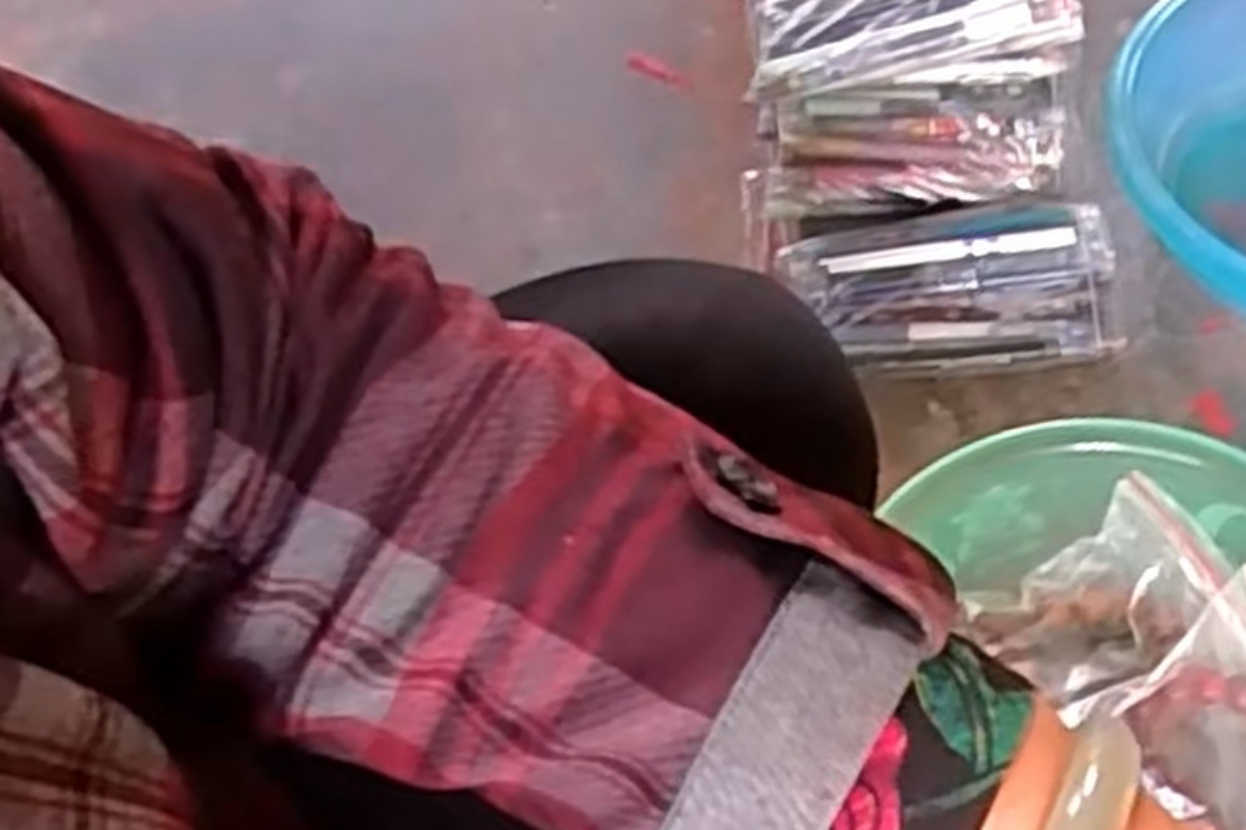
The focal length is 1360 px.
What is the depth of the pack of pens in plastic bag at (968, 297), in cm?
66.5
